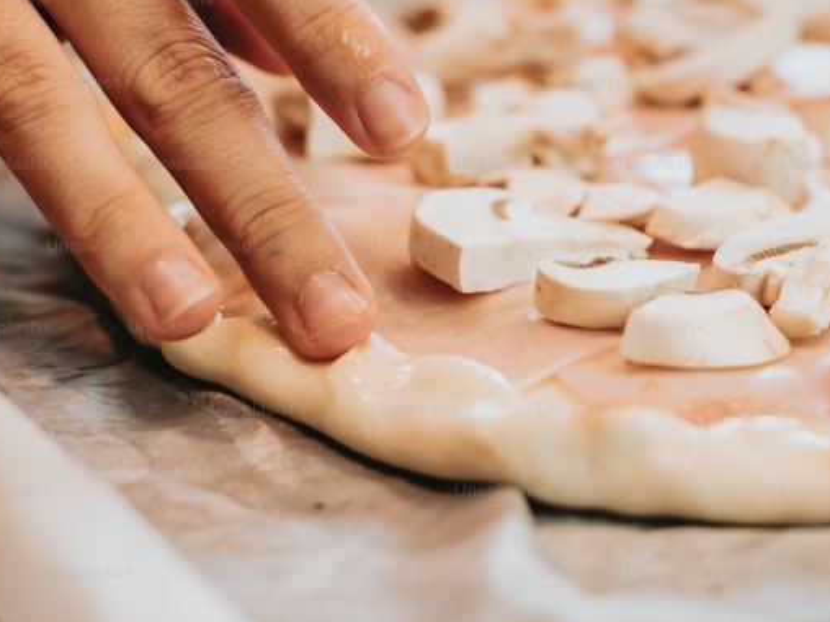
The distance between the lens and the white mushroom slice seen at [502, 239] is 37.0 centimetres.
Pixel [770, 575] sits 31.7 centimetres from the camera.
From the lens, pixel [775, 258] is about 36.5 centimetres away.
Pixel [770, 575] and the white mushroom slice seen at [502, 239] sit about 8.3 centimetres from each other.
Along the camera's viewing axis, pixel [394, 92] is 33.7 centimetres out.
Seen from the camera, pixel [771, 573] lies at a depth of 31.8 centimetres.
